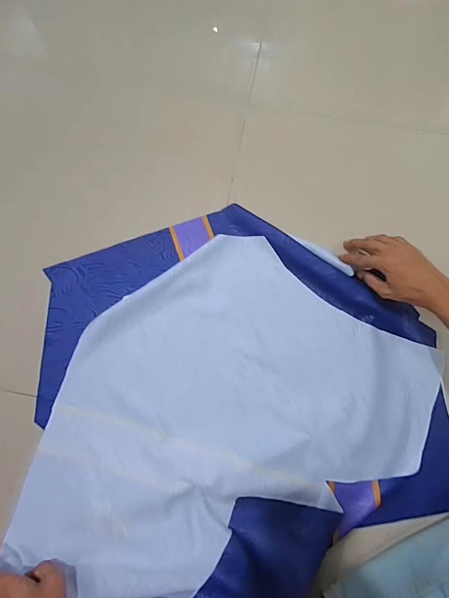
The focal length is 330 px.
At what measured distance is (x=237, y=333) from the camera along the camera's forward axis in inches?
21.11

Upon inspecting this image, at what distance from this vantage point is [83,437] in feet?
1.62

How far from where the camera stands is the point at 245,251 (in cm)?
55.8

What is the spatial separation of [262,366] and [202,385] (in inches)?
3.82

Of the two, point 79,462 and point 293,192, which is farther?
point 293,192

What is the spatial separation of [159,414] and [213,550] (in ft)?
0.61

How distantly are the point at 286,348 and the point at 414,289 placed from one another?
0.20 meters

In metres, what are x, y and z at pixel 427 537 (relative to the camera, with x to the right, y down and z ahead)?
(0.267, 0.310, 0.433)

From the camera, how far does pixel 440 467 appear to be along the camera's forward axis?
47.4 centimetres

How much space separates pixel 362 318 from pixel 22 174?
3.312 ft

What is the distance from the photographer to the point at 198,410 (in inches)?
19.81

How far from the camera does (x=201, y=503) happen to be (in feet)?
1.55

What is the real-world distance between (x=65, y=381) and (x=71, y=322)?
0.303 ft

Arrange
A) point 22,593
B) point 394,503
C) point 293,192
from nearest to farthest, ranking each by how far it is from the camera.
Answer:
point 22,593 → point 394,503 → point 293,192

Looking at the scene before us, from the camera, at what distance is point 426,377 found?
50.5cm

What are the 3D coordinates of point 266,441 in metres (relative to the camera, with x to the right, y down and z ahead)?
(0.061, 0.203, 0.482)

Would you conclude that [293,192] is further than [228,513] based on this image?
Yes

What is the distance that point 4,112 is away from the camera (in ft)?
2.95

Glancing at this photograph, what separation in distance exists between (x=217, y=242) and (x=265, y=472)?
0.36m

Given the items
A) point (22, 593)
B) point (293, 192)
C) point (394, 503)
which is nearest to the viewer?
point (22, 593)

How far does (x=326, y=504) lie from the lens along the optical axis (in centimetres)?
46.8

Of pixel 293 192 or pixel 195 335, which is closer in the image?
pixel 195 335

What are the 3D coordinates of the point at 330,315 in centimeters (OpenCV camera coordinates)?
(17.4, 2.5, 53.4)
